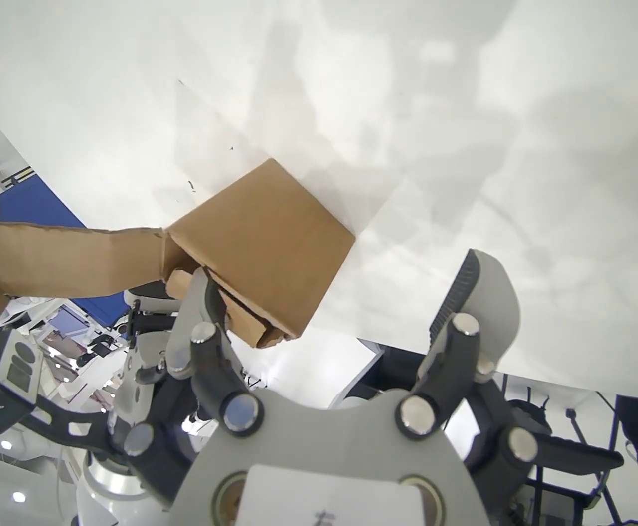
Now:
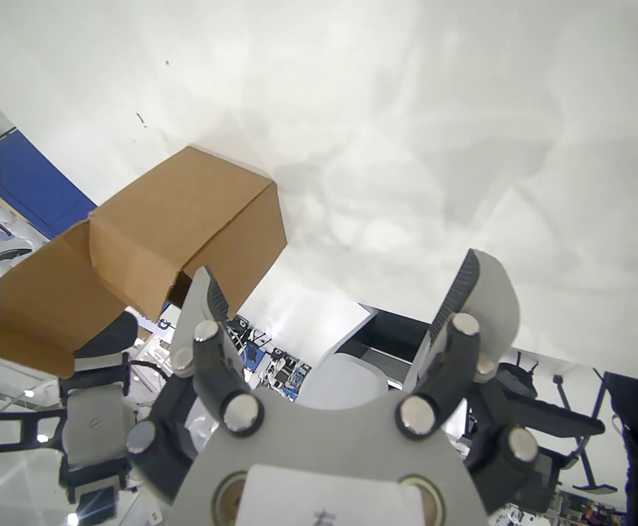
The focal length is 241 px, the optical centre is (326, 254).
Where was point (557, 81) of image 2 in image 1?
[543, 180]
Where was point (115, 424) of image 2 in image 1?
hidden
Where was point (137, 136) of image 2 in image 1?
[182, 198]
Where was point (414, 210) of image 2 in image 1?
[437, 263]
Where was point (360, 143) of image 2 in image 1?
[393, 214]
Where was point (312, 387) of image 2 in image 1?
hidden
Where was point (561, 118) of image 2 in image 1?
[547, 203]
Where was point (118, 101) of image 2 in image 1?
[172, 171]
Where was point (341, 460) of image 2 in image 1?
on the gripper
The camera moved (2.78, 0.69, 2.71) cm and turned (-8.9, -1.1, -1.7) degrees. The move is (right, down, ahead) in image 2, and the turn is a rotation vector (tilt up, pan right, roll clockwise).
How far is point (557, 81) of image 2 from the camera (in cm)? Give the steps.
Match in image 1: (543, 180)
Lens distortion: too large to triangulate
Depth ≈ 6.4 cm
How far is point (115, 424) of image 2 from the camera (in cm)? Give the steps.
Match in image 1: hidden, so can't triangulate
Depth ≈ 17.1 cm
